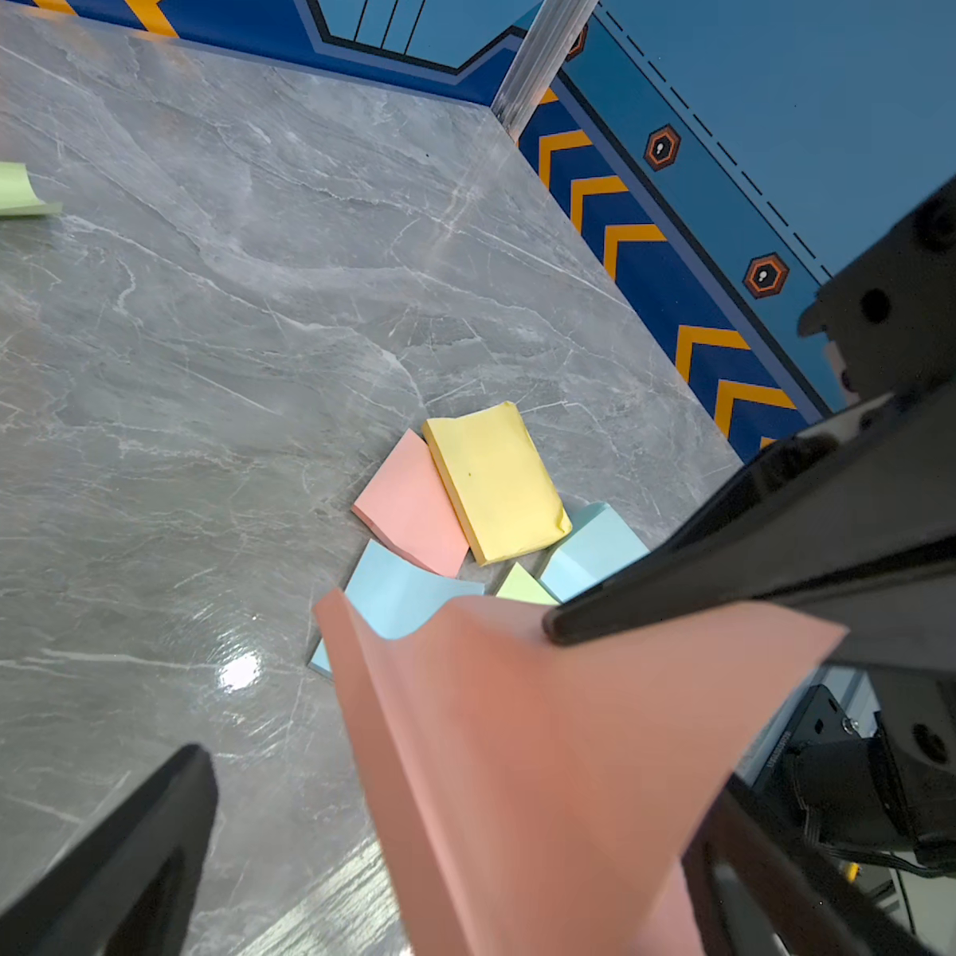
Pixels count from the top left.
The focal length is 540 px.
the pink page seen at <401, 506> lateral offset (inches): 1.1 to the left
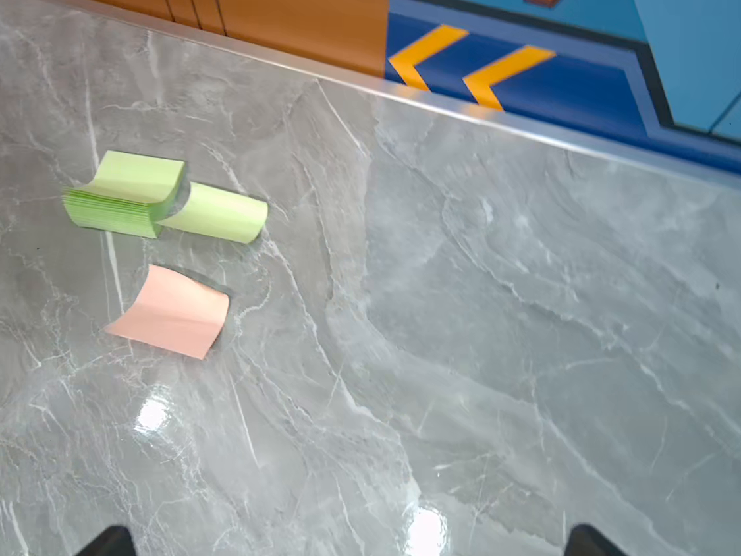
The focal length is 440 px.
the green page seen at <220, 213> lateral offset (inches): 4.6 to the left
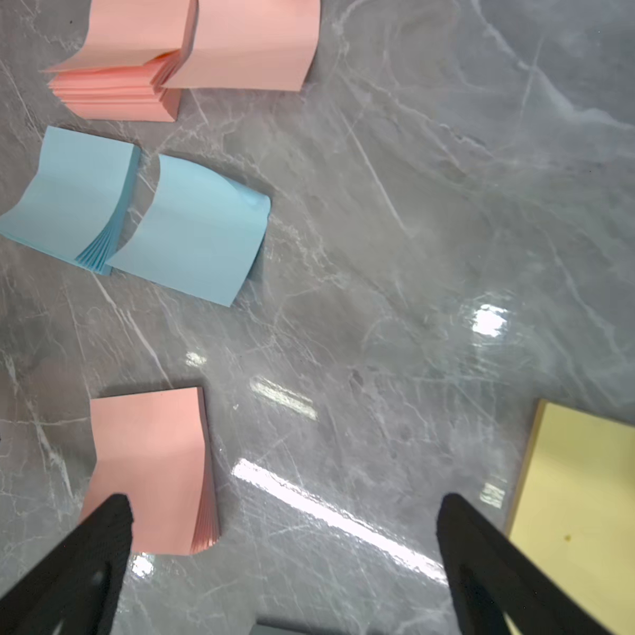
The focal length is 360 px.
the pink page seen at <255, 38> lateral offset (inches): 0.7 to the left
